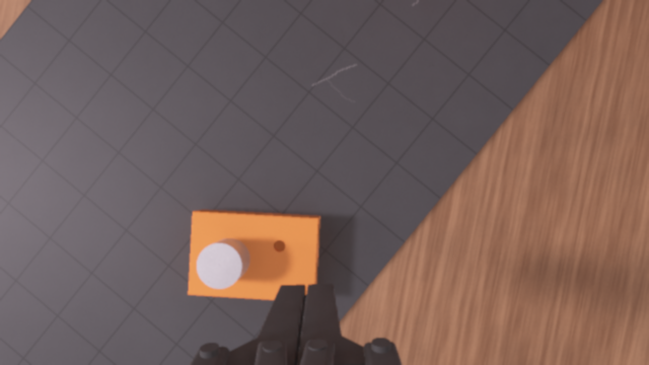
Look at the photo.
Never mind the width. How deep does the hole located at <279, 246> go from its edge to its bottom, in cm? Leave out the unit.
0.4
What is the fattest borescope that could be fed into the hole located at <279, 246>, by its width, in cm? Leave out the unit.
0.6
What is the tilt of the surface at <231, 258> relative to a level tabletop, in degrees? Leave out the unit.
0
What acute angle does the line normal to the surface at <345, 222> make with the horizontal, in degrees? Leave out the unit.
90
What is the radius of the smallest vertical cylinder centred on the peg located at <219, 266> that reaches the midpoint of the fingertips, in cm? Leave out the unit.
4.6
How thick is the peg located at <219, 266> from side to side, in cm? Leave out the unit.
2.2
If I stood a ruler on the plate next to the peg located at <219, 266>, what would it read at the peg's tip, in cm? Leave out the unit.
1.9
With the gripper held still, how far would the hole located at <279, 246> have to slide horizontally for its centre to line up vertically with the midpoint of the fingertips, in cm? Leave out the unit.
2.3
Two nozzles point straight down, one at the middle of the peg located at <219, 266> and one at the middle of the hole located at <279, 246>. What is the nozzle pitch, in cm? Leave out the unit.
2.7
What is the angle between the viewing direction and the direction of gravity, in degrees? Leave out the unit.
2
